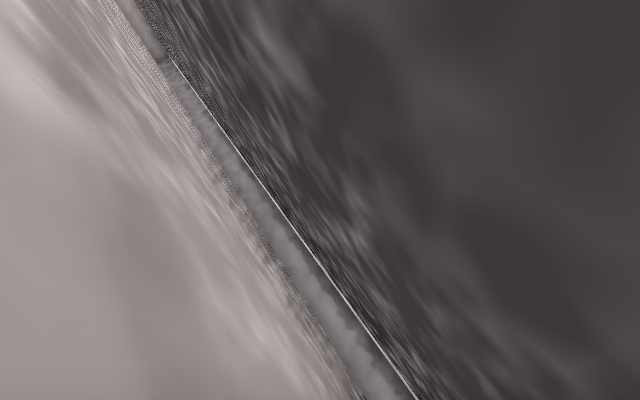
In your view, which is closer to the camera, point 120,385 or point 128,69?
point 120,385

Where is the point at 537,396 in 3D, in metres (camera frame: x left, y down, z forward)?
(-0.106, 0.096, 0.164)

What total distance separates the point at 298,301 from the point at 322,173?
478 mm

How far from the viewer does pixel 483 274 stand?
140 millimetres

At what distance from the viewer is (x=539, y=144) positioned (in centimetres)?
7.9

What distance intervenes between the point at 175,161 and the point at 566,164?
285 mm

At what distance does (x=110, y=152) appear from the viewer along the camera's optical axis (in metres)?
0.138

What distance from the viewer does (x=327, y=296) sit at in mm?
1037

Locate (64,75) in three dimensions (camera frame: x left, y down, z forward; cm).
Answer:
(11.0, -5.4, 14.4)

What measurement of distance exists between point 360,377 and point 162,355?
36.23 inches

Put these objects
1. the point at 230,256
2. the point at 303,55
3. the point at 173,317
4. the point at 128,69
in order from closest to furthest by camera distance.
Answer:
the point at 173,317 → the point at 303,55 → the point at 230,256 → the point at 128,69

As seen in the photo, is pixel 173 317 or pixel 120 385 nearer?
pixel 120 385

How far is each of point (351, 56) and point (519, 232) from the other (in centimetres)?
8.7

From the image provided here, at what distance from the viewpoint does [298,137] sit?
11.55 inches

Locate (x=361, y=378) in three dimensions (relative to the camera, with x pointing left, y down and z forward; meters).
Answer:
(-0.109, 0.468, 0.879)

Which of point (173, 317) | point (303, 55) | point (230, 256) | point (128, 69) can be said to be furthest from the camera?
point (128, 69)

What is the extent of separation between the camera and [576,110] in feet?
0.218

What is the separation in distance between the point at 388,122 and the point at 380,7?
46 millimetres

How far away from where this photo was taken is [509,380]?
0.185 metres

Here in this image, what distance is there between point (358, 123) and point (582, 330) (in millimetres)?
116

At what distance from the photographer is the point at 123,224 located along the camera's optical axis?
105mm

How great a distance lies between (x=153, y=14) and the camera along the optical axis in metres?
1.118

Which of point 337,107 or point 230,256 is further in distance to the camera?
point 230,256
